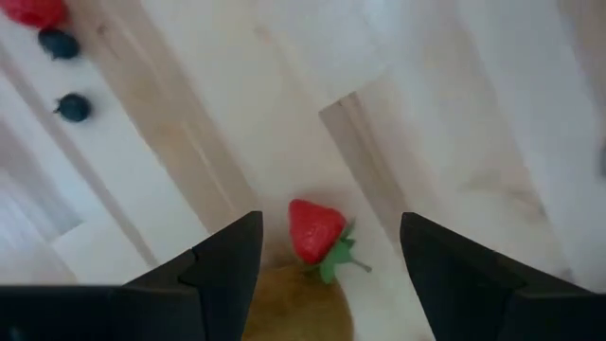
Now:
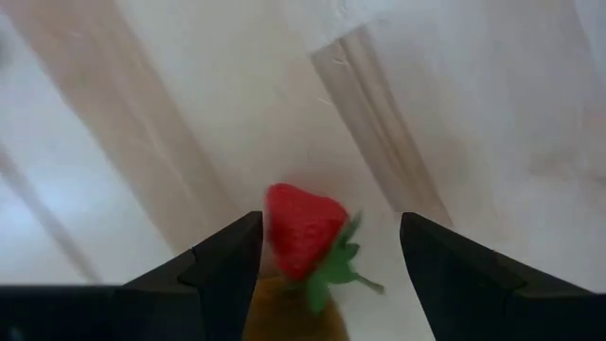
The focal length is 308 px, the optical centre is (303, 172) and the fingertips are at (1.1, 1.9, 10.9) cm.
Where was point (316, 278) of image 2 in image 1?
[326, 261]
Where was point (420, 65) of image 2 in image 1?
[394, 118]
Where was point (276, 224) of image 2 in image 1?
[298, 226]
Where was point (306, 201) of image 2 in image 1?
[318, 210]
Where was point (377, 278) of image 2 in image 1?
[368, 262]
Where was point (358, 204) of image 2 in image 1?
[353, 211]
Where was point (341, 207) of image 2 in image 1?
[342, 215]
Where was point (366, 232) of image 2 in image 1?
[359, 230]
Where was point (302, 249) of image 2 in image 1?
[318, 241]
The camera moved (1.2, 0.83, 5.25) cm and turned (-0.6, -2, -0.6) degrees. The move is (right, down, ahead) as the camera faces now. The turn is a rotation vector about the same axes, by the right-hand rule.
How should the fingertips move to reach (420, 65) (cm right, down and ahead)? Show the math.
Match in image 1: (394, 118)
Lens distortion: small
Without the rotation = (394, 118) rotated by (0.6, 2, 0.6) degrees = (407, 115)
Shift in y = 115 - 65 = 50 px
Pixels from centre = 115 - 172 = -57 px
Depth = (focal length * move down - pixels from centre * move ahead) / shift = (308 * 0.83 - (-57) * 5.25) / 50 = (255.64 - (-299.25)) / 50 = 554.89 / 50 = 11.1 cm
Right of the camera = (x - centre x) * depth / focal length = (420 - 303) * 11.1 / 308 = 4.2 cm
Down from the camera = (y - centre y) * depth / focal length = (65 - 172) * 11.1 / 308 = -3.9 cm
From the fingertips = (right, down, depth) - fingertips = (4.2, -3.9, 11.1) - (1.1, 1.9, 10.9) = (3.1, -5.8, 0.2) cm
If I closed now, would that point be between the fingertips? no
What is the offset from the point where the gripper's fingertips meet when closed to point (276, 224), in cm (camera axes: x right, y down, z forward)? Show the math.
Match in image 1: (298, 226)
Lens distortion: small
Without the rotation = (298, 226) rotated by (0.6, 2, 0.6) degrees = (308, 223)
Shift in x = 308 - 276 = 32 px
Pixels from centre = 308 - 303 = 5 px
Depth = (focal length * move right - pixels from centre * move ahead) / shift = (308 * 1.2 - 5 * 5.25) / 32 = (369.6 - 26.25) / 32 = 343.35 / 32 = 10.7 cm
Right of the camera = (x - centre x) * depth / focal length = (276 - 303) * 10.7 / 308 = -0.9 cm
Down from the camera = (y - centre y) * depth / focal length = (224 - 172) * 10.7 / 308 = 1.8 cm
From the fingertips = (right, down, depth) - fingertips = (-0.9, 1.8, 10.7) - (1.1, 1.9, 10.9) = (-2.0, -0.1, -0.2) cm
If I closed now, would that point be between the fingertips? maybe
